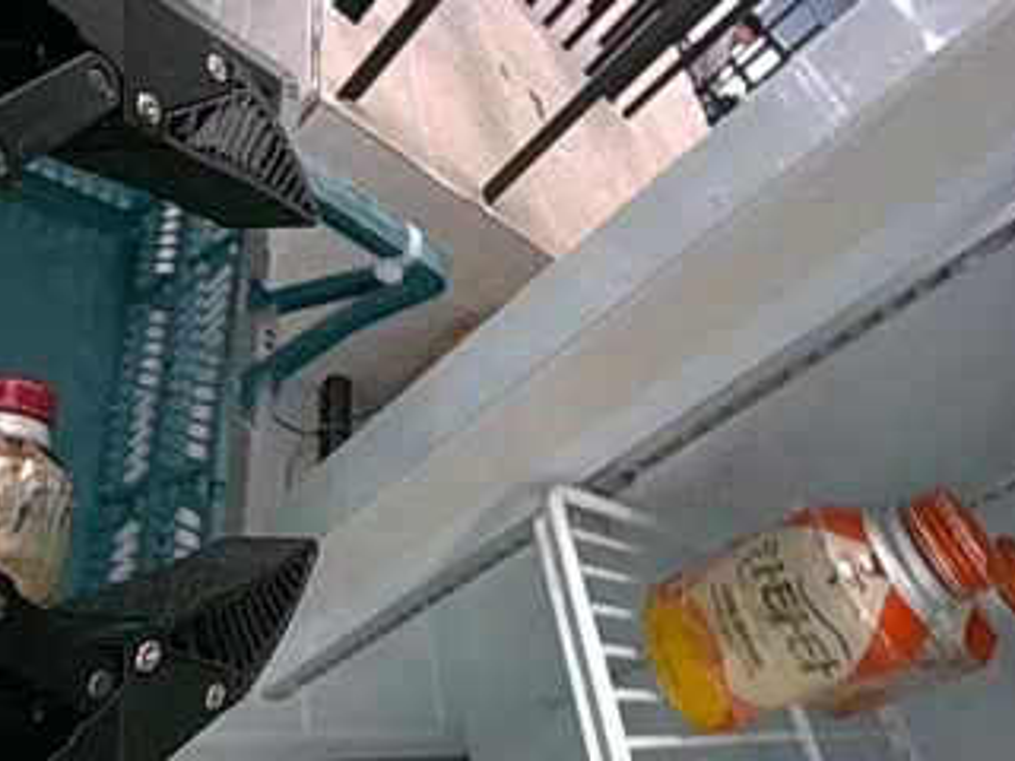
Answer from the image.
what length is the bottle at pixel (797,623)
Around 12.9cm, longest side.
